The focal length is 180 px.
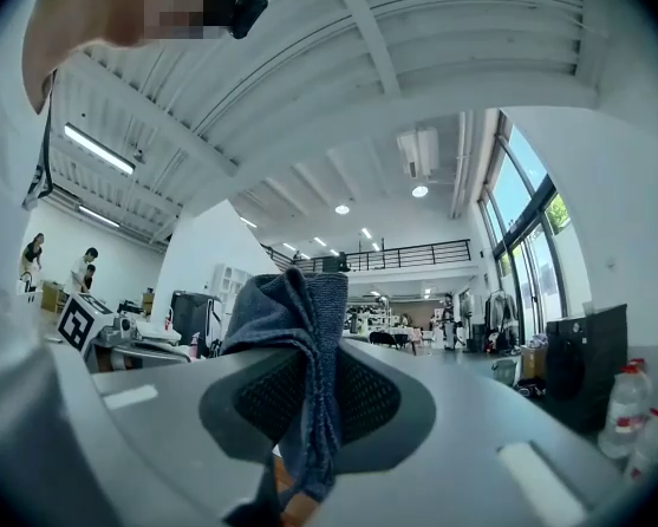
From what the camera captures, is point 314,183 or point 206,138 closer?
point 206,138

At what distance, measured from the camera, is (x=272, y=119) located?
1356 mm

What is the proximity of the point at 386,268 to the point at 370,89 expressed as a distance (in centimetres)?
599.2

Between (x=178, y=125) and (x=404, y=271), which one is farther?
(x=404, y=271)

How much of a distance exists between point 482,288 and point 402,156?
4587mm

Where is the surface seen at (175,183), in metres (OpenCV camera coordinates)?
(-2.460, -1.247, 2.139)

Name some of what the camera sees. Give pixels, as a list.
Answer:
- cloth (323, 365)

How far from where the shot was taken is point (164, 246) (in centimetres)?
430.6

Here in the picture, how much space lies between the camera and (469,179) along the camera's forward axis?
13.508ft

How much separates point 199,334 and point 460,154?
6001mm

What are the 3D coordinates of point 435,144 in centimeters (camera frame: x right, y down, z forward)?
(285.3, -310.0, 375.9)

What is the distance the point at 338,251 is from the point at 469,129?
6.486 m

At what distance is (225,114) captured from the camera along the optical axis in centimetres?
123.4

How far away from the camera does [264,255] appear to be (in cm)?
525.4

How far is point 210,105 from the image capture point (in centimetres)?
111.7

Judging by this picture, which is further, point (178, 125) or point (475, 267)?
point (475, 267)

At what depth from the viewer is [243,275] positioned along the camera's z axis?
14.360 feet

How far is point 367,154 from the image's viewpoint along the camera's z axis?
5105mm
